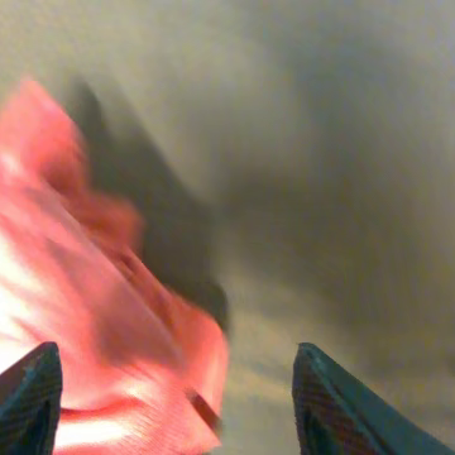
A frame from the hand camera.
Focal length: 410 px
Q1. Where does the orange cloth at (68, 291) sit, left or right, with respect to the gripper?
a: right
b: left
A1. b

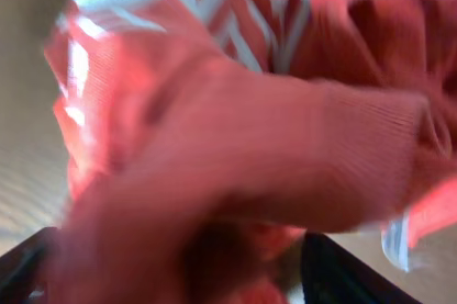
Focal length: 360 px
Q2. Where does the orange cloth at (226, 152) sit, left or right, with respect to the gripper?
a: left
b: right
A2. b

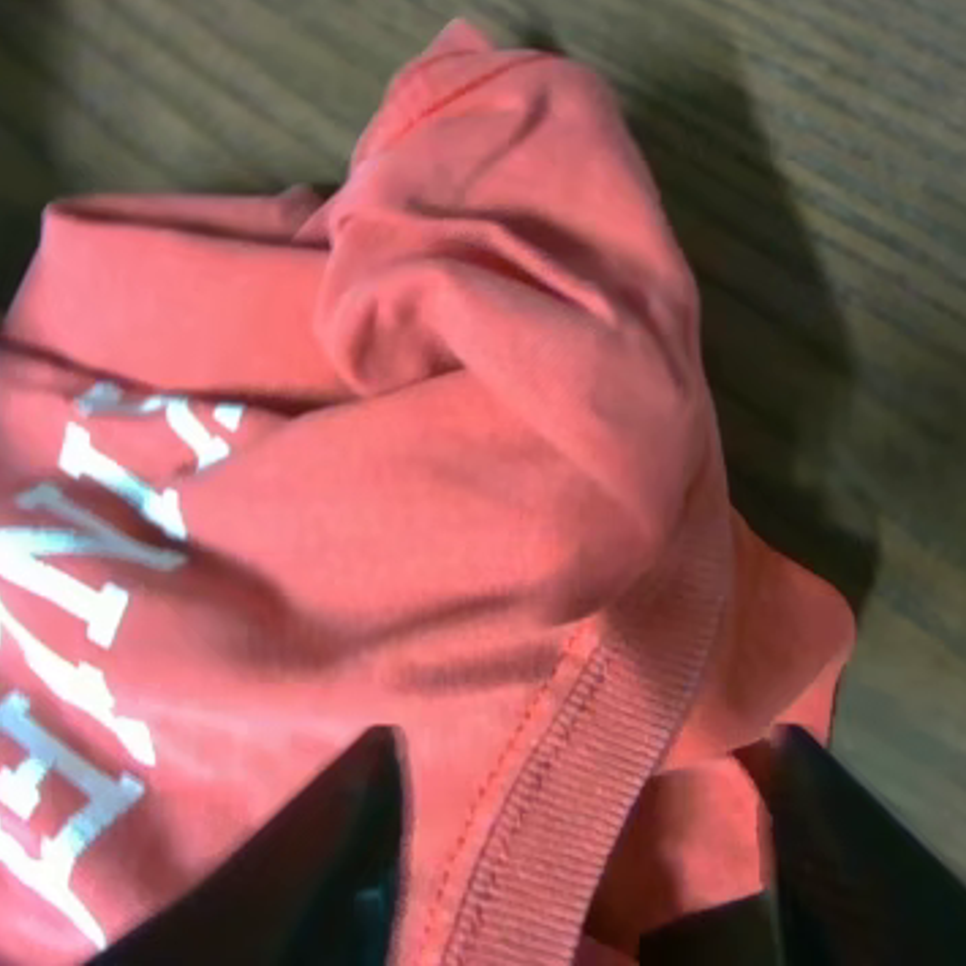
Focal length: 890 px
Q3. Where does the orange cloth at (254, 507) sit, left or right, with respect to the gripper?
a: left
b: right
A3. a

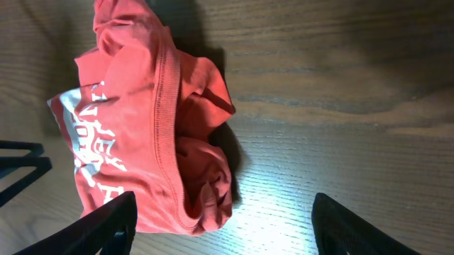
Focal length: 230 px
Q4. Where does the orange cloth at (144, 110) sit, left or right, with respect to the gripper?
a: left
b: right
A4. a

